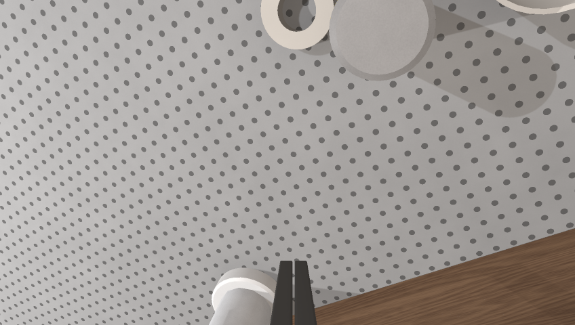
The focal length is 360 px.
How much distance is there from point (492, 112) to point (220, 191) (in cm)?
27.7

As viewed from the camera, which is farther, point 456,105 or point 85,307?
point 85,307

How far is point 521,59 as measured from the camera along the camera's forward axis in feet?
0.957

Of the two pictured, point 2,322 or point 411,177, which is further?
point 2,322

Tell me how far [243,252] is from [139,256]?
145 mm

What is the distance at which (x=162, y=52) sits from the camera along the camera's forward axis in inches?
13.83

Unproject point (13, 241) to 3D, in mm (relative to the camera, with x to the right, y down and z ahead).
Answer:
(-382, 110, 504)

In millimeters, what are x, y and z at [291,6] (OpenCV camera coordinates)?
(4, -135, 311)

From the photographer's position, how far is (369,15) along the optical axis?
7.10 inches

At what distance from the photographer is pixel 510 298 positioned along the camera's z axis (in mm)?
1295

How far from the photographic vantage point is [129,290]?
496mm

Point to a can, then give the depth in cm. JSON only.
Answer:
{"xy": [381, 36], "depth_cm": 18.3}

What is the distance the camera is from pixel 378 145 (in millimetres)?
344

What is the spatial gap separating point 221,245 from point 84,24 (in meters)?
0.275

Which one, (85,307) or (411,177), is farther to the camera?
(85,307)

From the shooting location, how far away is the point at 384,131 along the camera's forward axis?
33.8cm

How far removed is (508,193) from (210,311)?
1.247ft

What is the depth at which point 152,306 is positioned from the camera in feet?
1.637
